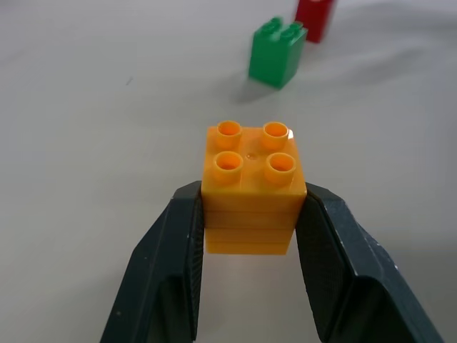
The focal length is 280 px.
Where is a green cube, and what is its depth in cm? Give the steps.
Position in the image: (278, 43)
Edges: (267, 84), (282, 24)
Size in the image = √((282 - 267)² + (84 - 24)²) = 62 px
Physical size ≈ 4.7 cm
Depth = focal length · physical size / size in the image = 280 · 4.7 / 62 = 21.2 cm
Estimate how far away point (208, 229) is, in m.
0.10
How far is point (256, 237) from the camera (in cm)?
9.8
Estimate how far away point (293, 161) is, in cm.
8.5
